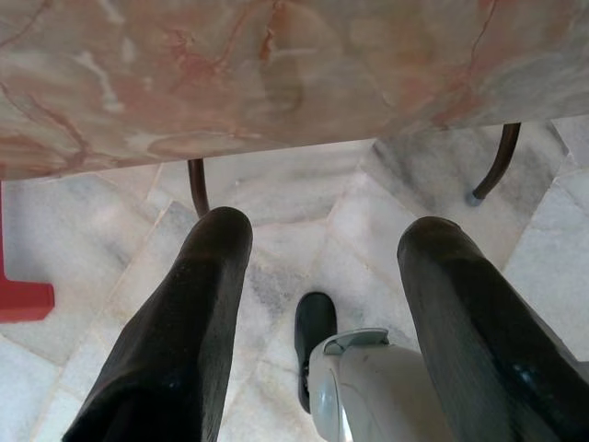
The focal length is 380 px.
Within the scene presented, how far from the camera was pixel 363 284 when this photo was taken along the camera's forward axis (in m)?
0.656

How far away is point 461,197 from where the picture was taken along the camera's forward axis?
68.2 cm

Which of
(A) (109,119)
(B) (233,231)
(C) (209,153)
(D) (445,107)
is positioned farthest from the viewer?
(C) (209,153)

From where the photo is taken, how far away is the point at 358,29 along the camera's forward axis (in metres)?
0.206

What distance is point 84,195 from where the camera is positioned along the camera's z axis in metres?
0.664

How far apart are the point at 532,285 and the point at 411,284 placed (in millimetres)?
705

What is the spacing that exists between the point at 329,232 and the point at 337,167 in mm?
121

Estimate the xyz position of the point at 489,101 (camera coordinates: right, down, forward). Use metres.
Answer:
(0.178, -0.106, 0.338)

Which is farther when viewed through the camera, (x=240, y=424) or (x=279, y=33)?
(x=240, y=424)

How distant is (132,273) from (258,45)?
1.802 feet

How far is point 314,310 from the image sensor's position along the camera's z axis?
24.52 inches

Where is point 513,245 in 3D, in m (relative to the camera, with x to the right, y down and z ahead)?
(0.401, 0.051, 0.675)

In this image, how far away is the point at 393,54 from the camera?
23.7 cm

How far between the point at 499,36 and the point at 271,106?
0.521ft

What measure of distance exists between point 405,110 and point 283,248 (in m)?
0.379

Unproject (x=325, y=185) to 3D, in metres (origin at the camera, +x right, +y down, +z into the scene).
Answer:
(0.056, -0.058, 0.676)

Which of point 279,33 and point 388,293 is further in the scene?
point 388,293

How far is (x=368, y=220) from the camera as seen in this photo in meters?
0.670

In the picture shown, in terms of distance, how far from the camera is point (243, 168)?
0.676 metres

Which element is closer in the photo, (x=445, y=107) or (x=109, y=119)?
(x=109, y=119)

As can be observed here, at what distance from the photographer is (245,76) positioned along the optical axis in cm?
23.9

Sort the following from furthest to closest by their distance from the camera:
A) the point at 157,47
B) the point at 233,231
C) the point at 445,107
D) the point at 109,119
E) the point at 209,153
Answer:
the point at 209,153 > the point at 445,107 > the point at 109,119 > the point at 157,47 > the point at 233,231

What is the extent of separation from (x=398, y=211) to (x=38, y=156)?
543 mm
